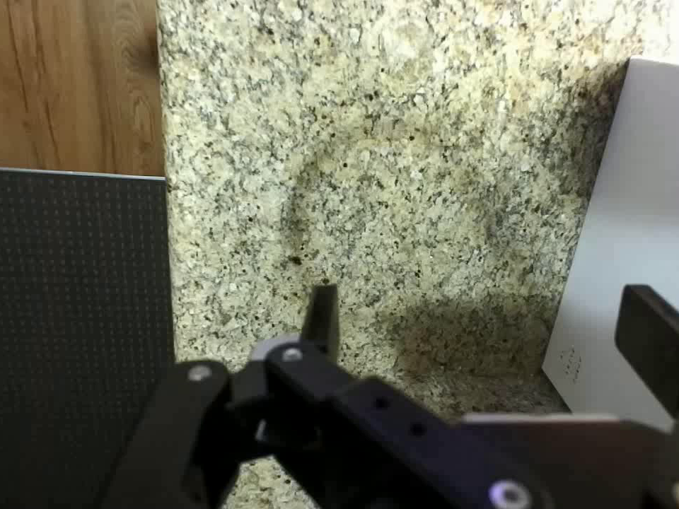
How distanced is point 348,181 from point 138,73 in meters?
0.974

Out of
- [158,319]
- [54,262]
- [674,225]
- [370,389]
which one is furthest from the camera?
[158,319]

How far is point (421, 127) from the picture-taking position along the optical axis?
53.5 centimetres

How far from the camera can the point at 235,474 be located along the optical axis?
12.0 cm

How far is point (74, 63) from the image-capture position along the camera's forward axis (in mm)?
1284

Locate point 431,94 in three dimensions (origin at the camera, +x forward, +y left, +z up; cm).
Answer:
(52.2, -9.4, 16.3)

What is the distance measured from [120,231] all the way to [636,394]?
1.327m

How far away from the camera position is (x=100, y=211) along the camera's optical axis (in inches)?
56.26

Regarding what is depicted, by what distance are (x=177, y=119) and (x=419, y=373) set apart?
409mm

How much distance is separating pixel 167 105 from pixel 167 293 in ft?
3.666

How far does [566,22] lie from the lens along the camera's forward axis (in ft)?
1.636

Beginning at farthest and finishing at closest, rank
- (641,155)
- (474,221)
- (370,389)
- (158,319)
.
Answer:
1. (158,319)
2. (474,221)
3. (641,155)
4. (370,389)

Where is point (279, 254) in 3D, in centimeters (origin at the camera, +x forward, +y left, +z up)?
(58.0, 6.6, 0.0)

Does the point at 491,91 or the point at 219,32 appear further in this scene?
the point at 491,91

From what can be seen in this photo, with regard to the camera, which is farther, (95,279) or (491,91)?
(95,279)

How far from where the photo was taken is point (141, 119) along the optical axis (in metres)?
1.355

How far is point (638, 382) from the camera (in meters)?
0.471

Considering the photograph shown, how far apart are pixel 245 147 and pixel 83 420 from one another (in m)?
1.478

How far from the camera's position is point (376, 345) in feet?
2.087

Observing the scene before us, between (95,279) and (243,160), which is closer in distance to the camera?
(243,160)

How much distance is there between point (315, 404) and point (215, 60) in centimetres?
46.3

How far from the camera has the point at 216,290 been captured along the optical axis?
591 millimetres

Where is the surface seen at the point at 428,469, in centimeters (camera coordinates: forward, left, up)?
(7.4, -1.3, -3.1)
